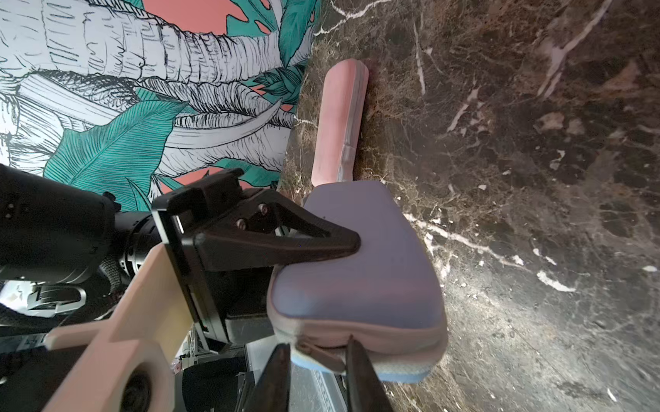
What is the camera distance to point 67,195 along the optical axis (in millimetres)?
142

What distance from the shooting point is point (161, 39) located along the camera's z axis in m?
0.470

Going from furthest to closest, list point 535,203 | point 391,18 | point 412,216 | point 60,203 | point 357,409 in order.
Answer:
point 391,18, point 412,216, point 535,203, point 60,203, point 357,409

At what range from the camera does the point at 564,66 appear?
0.188m

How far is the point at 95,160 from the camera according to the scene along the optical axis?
52.9cm

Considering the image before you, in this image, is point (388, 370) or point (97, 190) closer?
point (388, 370)

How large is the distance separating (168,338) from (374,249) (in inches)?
4.50

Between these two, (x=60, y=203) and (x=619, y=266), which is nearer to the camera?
(x=60, y=203)

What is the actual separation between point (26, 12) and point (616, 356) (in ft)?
2.560

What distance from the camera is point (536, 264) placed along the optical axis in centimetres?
19.4

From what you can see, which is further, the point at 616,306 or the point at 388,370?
the point at 616,306

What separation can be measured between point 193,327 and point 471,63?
30.1cm

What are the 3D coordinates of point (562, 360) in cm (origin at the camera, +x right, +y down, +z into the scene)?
(15.1, 9.4, 17.9)

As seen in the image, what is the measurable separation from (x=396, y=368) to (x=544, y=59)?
224mm

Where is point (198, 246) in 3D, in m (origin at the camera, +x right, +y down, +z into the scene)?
(-0.067, 0.019, 0.128)

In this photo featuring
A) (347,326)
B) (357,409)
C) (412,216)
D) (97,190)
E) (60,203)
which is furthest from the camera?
(97,190)

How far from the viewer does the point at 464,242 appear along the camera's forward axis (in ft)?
0.789

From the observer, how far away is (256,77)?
22.86 inches

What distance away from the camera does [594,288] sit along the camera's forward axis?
0.168 m

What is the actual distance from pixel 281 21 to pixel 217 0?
12.8cm

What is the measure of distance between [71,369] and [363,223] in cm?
13.7

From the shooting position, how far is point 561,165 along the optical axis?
186 mm

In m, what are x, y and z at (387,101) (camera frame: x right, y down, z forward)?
(0.072, -0.124, 0.338)
